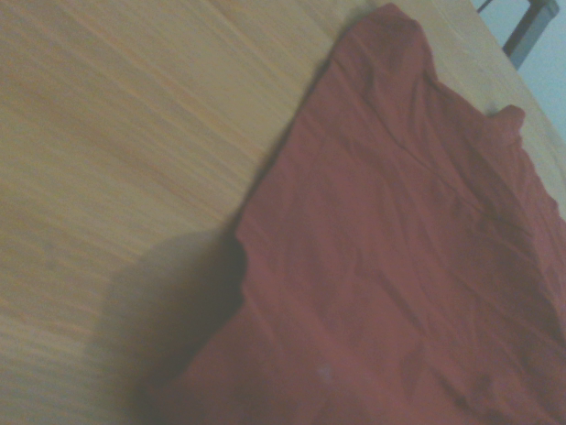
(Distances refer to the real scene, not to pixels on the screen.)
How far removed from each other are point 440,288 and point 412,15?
0.622 feet

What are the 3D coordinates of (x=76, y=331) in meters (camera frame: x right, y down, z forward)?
(-0.051, 0.029, 0.138)

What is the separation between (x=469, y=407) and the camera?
27.3cm

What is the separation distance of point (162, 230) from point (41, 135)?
1.67 inches

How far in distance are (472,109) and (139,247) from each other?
23.9 cm

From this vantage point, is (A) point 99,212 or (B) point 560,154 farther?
(B) point 560,154

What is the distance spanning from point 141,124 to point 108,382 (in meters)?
0.08

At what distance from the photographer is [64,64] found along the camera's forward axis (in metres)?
0.16

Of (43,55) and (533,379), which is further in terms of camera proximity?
(533,379)

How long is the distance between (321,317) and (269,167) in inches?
2.40

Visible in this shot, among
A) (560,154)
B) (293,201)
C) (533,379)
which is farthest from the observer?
(560,154)

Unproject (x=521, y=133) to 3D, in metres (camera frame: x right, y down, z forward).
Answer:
(0.217, -0.072, 0.509)

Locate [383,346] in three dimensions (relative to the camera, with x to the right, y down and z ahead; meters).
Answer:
(0.043, 0.057, 0.237)

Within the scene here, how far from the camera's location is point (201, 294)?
17.1 centimetres

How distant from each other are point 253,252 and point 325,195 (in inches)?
2.21

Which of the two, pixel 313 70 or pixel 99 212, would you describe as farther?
pixel 313 70

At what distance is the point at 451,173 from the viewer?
0.32 metres

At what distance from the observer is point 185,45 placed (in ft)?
0.65

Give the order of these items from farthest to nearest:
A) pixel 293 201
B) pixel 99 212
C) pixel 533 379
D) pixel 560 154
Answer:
pixel 560 154 → pixel 533 379 → pixel 293 201 → pixel 99 212

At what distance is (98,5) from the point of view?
0.17 m

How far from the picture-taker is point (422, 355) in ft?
0.84

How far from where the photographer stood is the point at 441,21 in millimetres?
416

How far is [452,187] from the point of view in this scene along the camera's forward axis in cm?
31.3
